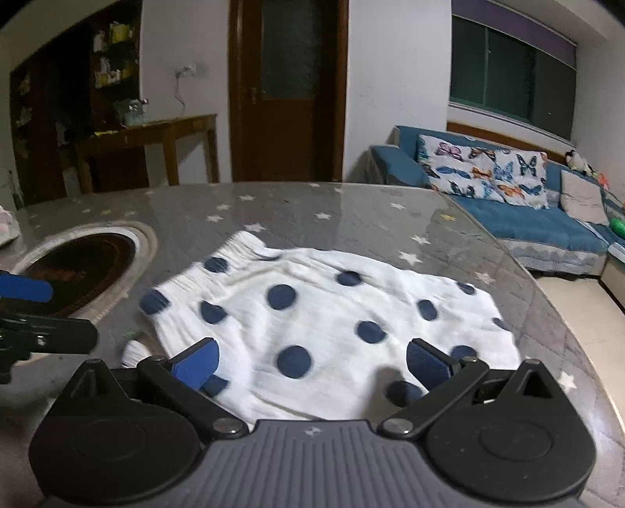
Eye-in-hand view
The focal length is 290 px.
Could you check if the spot at (213,236) is closer to the camera than 0.69 meters?
(a) Yes (b) No
Answer: a
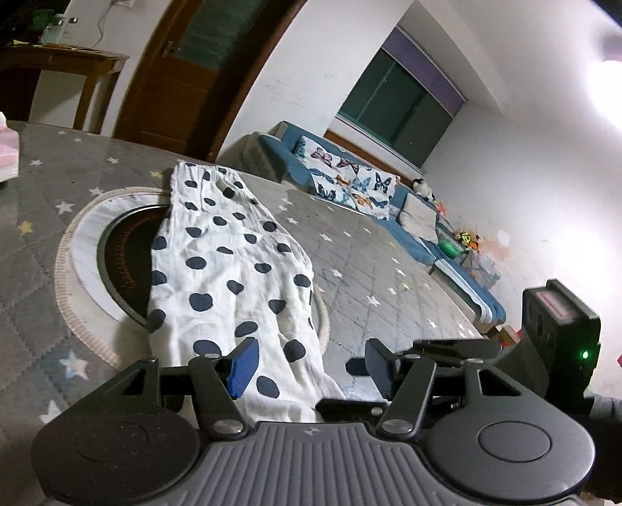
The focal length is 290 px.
Could you check if the spot at (266,393) is closer to the camera than 0.4 meters?
(a) No (b) Yes
Answer: b
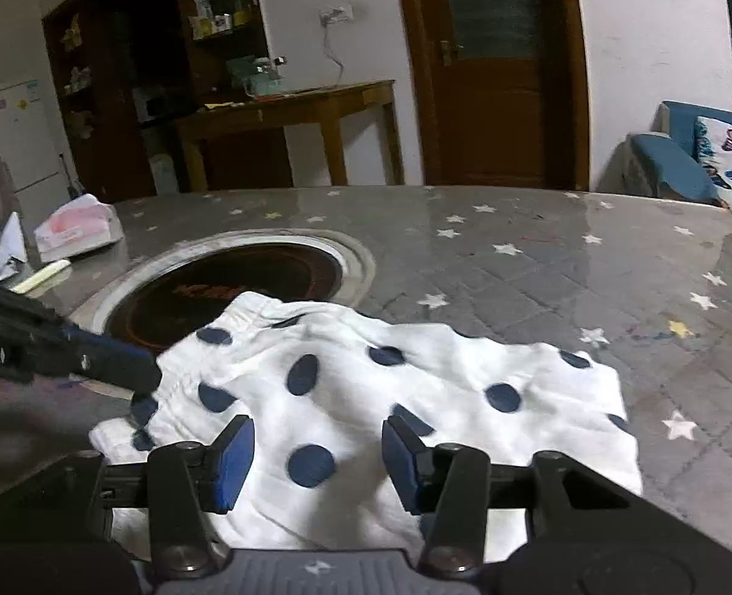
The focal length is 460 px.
Could you check if the spot at (341,584) is closer to the camera than 0.04 meters?
(a) Yes (b) No
Answer: b
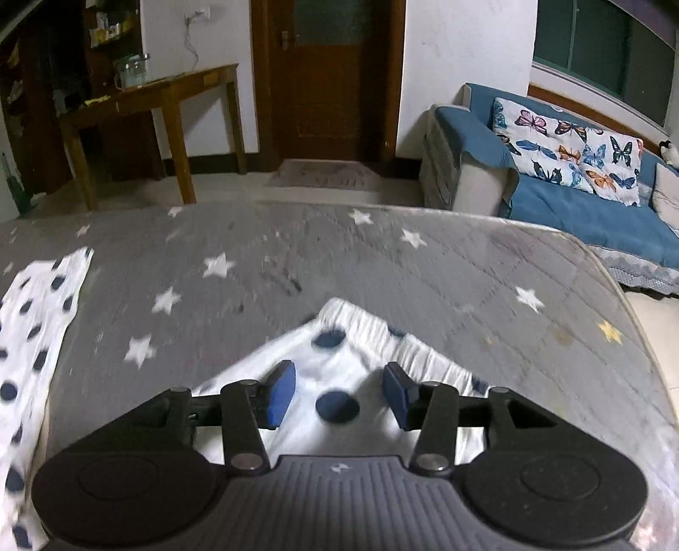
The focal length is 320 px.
Could you check if the spot at (231,332) is closer to the camera than 0.078 meters?
(a) Yes (b) No
Answer: b
